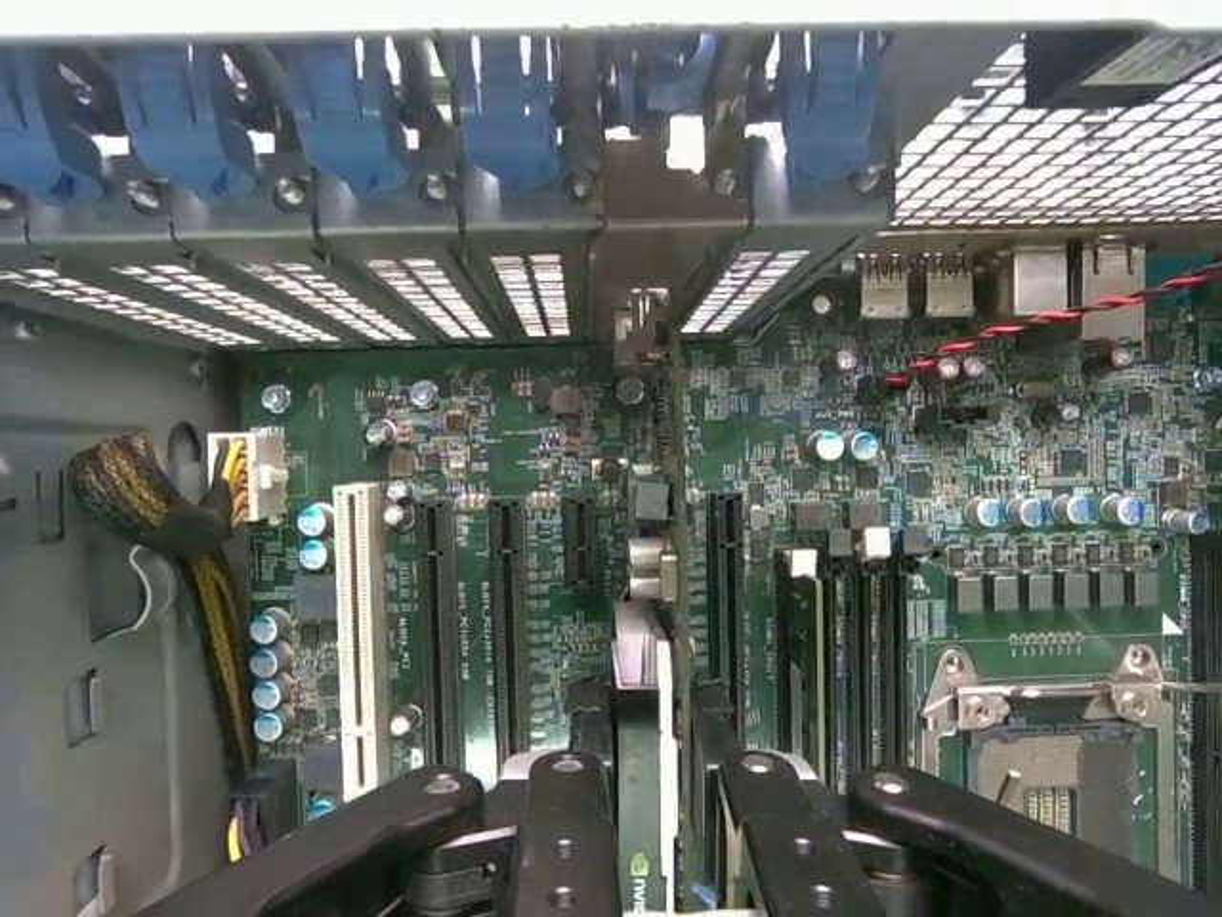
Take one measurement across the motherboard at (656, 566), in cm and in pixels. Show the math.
Real size: about 27.4 cm
Edges: (251, 551), (1192, 586)
Apparent size = sqrt((1192 - 251)^2 + (586 - 551)^2) = 942 px
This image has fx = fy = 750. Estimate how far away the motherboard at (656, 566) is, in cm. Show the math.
Depth = focal length * real size / apparent size = 750 * 27.4 / 942 = 21.8 cm
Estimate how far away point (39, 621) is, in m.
0.14
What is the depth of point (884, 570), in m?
0.21
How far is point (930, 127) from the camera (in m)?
0.12
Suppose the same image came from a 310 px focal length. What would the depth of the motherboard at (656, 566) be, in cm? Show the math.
Depth = focal length * real size / apparent size = 310 * 27.4 / 942 = 9.0 cm
